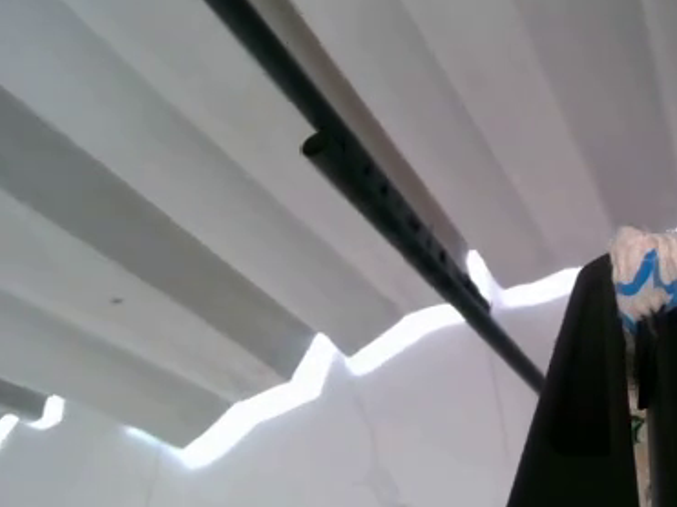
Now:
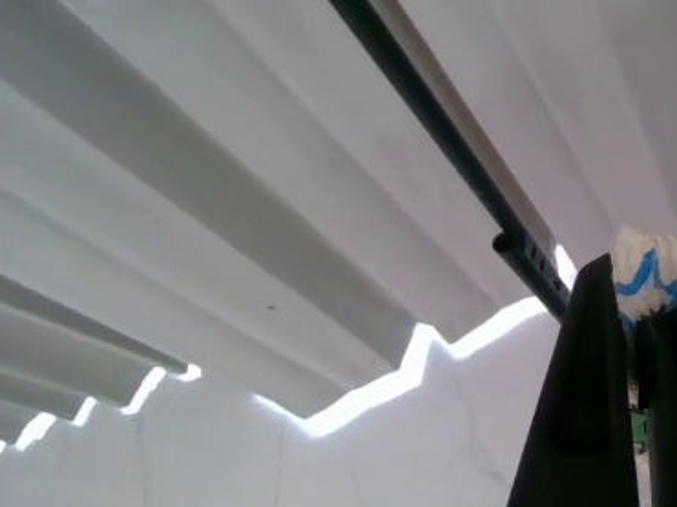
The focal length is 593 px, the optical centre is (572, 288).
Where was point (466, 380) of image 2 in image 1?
[369, 398]
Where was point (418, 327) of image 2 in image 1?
[314, 337]
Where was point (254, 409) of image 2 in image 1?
[122, 444]
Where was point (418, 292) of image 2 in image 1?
[307, 296]
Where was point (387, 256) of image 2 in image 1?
[253, 242]
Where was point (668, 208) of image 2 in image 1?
[582, 176]
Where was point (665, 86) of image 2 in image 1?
[558, 13]
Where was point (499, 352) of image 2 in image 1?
[407, 364]
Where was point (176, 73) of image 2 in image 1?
out of view
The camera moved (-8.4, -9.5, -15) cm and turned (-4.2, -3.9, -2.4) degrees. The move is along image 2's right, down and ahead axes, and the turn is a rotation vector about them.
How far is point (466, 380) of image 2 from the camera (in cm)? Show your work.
Same point in image 1: (369, 398)
Lens distortion: small
With the camera's turn undone = (369, 398) rotated by (4.2, 3.9, 2.4) degrees = (412, 344)
Disparity in x = 412 − 466 = -54 px
Pixels from centre = 412 − 572 = -160 px
Depth = (focal length × move right − pixels from centre × move ahead) / disparity = (593 × (-8.4) − (-160) × (-15)) / (-54) = (-4981.2 − 2400) / (-54) = -7381.2 / (-54) = 136.7 cm
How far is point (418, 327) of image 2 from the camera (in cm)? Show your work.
Same point in image 1: (314, 337)
Lens distortion: small
With the camera's turn undone = (314, 337) rotated by (4.2, 3.9, 2.4) degrees = (360, 283)
Disparity in x = 360 − 418 = -58 px
Pixels from centre = 360 − 572 = -212 px
Depth = (focal length × move right − pixels from centre × move ahead) / disparity = (593 × (-8.4) − (-212) × (-15)) / (-58) = (-4981.2 − 3180) / (-58) = -8161.2 / (-58) = 140.7 cm
